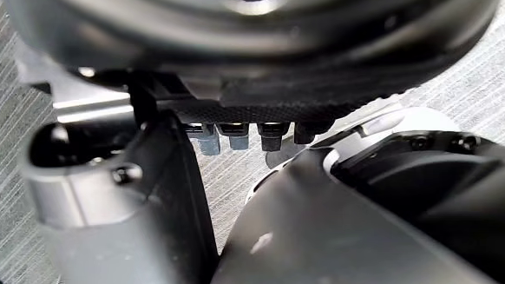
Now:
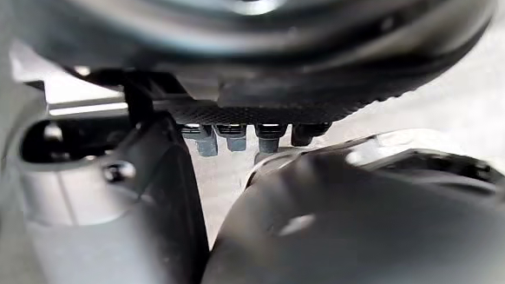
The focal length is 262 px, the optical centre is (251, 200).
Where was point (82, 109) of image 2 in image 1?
moved
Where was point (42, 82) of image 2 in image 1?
on the gripper
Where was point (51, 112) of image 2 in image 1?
moved
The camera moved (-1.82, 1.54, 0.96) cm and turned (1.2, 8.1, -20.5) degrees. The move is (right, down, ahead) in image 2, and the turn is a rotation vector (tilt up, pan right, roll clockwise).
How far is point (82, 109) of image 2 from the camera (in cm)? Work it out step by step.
Match in image 1: it moved, so can't triangulate
Depth ≈ 5.2 cm
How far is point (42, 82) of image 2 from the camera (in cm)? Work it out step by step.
Match in image 1: it moves with the camera, so can't triangulate
Depth ≈ 5.0 cm
